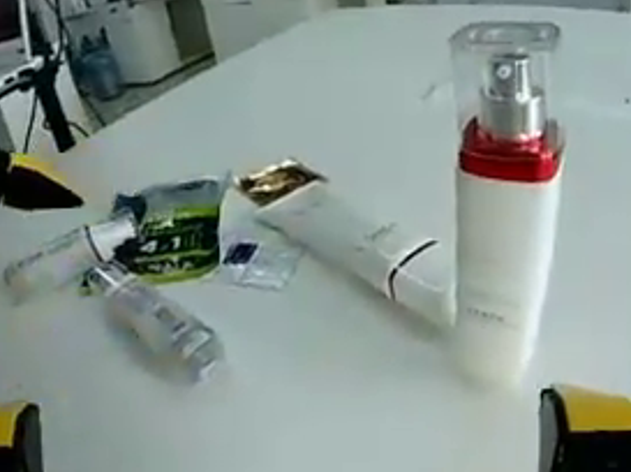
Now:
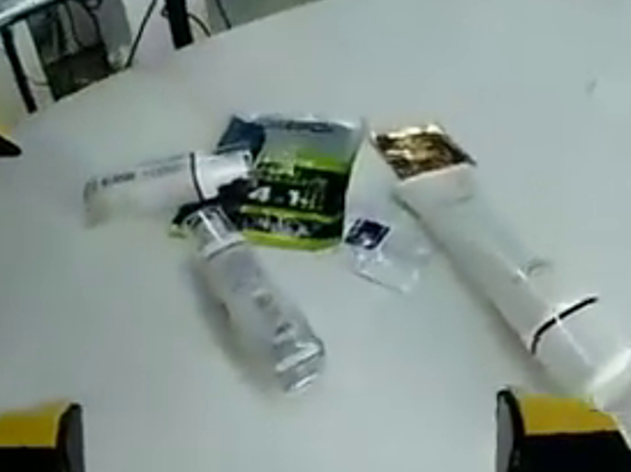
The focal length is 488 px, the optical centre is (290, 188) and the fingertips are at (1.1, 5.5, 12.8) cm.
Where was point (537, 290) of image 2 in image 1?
[382, 250]
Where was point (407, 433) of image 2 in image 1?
[302, 388]
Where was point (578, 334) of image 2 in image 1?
[424, 273]
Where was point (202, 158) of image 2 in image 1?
[95, 227]
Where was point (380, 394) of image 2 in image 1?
[272, 365]
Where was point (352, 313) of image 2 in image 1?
[238, 313]
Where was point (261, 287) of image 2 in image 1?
[157, 303]
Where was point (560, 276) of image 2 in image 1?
[401, 234]
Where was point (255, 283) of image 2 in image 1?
[152, 302]
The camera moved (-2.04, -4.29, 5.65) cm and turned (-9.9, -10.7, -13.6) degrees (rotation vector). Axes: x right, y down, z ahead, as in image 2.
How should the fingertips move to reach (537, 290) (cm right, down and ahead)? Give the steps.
In image 1: (382, 250)
Lens distortion: too large to triangulate
Estimated depth ≈ 21.3 cm
Right of the camera ≈ 12.1 cm
Down from the camera ≈ 5.0 cm
From the fingertips = (right, down, depth) - fingertips = (12.1, 5.0, 21.3) - (1.1, 5.5, 12.8) = (11.0, -0.5, 8.5) cm
Is that point where the fingertips would close? no
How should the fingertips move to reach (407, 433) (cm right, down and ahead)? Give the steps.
In image 1: (302, 388)
Lens distortion: too large to triangulate
Estimated depth ≈ 19.3 cm
Right of the camera ≈ 5.2 cm
Down from the camera ≈ 10.9 cm
From the fingertips = (right, down, depth) - fingertips = (5.2, 10.9, 19.3) - (1.1, 5.5, 12.8) = (4.1, 5.4, 6.5) cm
Is that point where the fingertips would close? no
